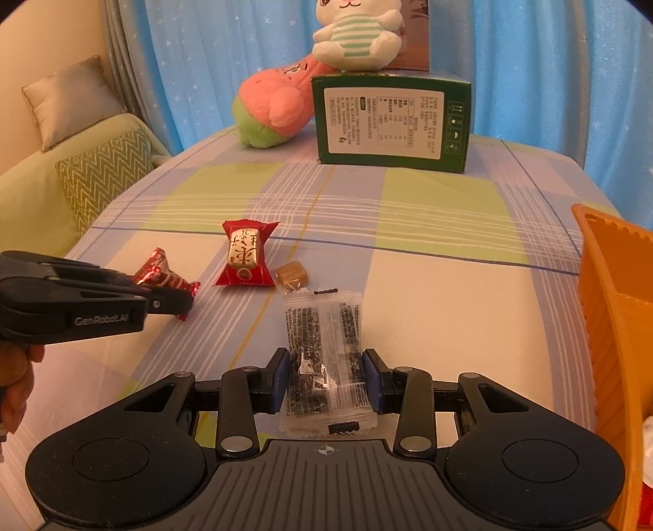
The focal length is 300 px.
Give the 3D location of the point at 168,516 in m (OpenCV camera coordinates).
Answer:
(-0.026, 0.038, 0.034)

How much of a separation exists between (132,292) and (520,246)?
322 mm

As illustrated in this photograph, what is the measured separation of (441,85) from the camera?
0.30 meters

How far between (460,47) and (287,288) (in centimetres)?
58.0

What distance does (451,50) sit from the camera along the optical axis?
43.7 cm

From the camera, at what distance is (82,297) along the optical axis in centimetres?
11.4

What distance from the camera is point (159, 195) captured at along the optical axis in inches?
15.99

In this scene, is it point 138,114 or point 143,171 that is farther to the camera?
point 138,114

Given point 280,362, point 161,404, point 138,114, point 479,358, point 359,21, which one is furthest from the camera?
point 138,114

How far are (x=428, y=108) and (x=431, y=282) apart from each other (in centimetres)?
23.8

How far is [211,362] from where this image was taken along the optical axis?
201mm

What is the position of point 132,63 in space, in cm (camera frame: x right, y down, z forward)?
(-86.3, -98.2, 89.1)

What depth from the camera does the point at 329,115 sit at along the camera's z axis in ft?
1.19

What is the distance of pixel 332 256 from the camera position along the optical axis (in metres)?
0.27

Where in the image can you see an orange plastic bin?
(613, 307)

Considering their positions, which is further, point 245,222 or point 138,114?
point 138,114

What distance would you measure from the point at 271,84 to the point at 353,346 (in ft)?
1.52

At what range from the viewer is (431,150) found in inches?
14.14
